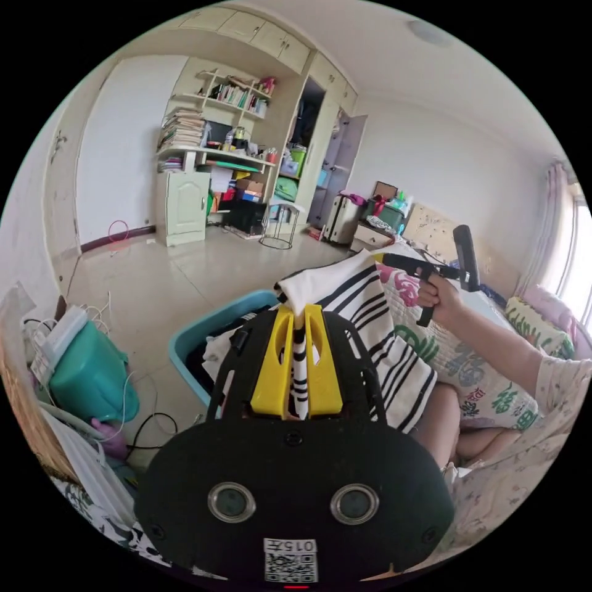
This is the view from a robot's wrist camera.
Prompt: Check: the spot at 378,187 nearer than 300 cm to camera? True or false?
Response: true

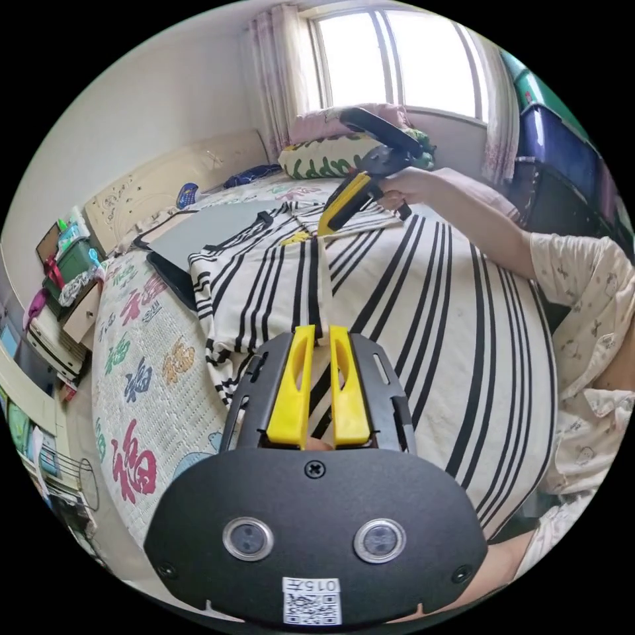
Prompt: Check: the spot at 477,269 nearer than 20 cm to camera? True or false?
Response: false

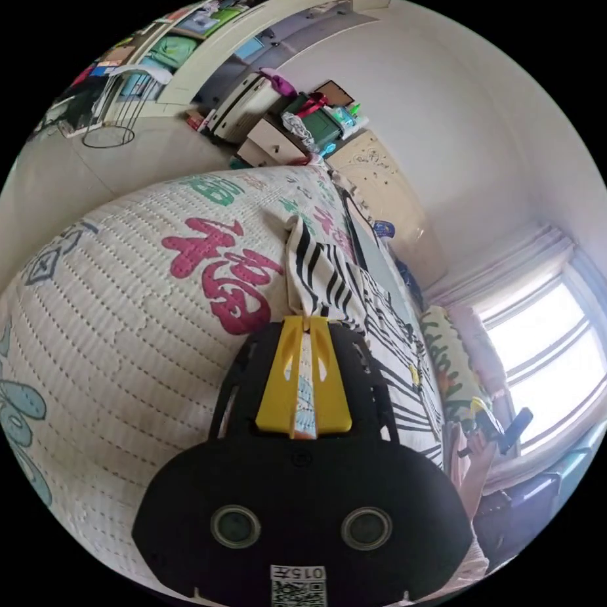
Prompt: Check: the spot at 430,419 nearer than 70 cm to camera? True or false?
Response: true

